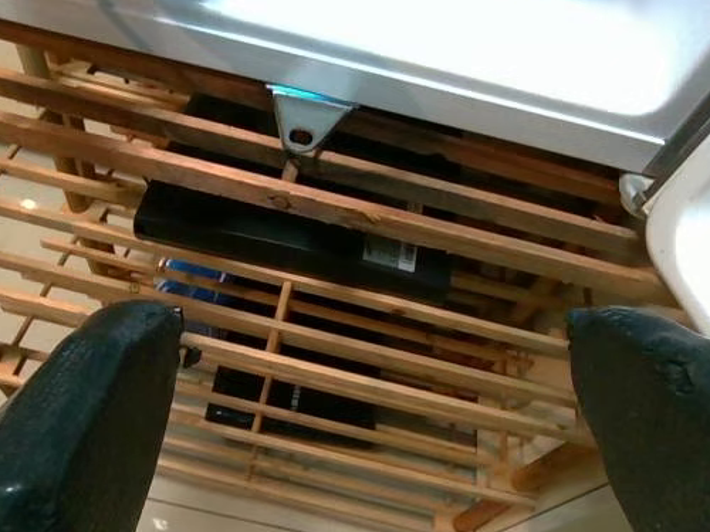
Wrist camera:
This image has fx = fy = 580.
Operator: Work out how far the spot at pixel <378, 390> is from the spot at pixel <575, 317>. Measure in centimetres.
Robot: 35.7
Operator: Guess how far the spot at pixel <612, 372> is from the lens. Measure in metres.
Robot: 0.088
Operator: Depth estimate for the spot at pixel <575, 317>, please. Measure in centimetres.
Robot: 10.5
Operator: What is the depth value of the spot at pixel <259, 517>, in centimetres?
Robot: 75.6
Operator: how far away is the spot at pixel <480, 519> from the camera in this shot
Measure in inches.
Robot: 28.4
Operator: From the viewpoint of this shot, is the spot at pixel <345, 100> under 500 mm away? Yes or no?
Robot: yes
